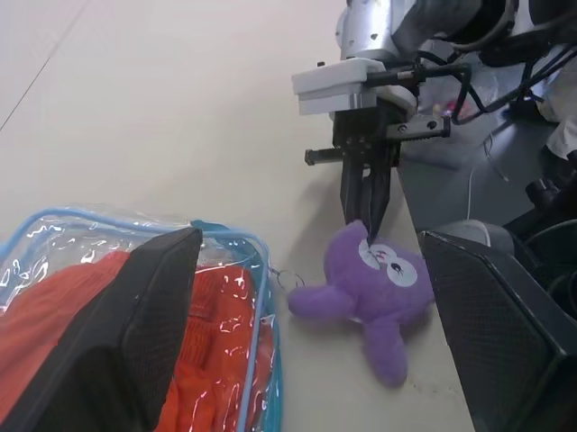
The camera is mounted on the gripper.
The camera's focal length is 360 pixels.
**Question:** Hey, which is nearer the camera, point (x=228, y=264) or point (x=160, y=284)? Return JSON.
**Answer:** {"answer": "point (x=160, y=284)"}

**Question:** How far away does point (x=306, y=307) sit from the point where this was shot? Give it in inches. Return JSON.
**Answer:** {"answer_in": 9.7}

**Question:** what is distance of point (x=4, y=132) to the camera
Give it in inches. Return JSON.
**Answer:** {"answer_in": 14.1}

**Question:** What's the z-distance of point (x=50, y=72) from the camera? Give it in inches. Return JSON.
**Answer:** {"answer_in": 16.8}

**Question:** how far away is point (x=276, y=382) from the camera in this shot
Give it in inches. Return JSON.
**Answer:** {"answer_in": 8.5}

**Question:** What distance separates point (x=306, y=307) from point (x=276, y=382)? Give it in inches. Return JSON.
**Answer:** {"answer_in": 2.1}

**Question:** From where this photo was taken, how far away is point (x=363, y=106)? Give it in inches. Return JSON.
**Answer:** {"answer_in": 9.4}

